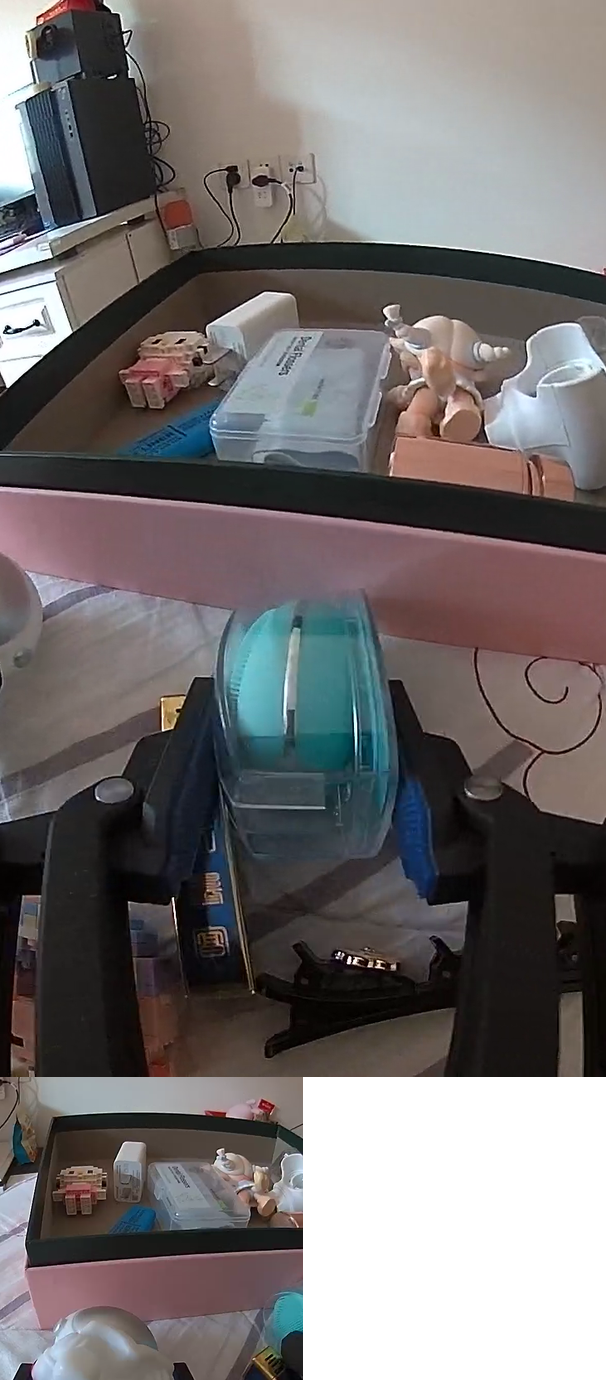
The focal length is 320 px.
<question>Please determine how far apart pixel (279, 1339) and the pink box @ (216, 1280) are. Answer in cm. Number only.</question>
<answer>5</answer>
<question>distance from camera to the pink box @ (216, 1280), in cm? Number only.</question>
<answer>16</answer>
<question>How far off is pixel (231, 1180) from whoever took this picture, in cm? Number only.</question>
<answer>27</answer>
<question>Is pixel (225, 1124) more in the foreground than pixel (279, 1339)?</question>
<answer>No.</answer>
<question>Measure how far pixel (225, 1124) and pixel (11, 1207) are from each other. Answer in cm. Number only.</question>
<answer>26</answer>
